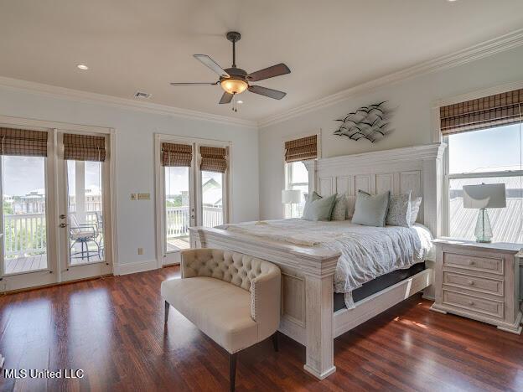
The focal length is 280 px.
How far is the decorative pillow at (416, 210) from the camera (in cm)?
335.7
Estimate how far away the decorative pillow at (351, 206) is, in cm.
401.6
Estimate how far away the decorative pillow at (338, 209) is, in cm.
391.8
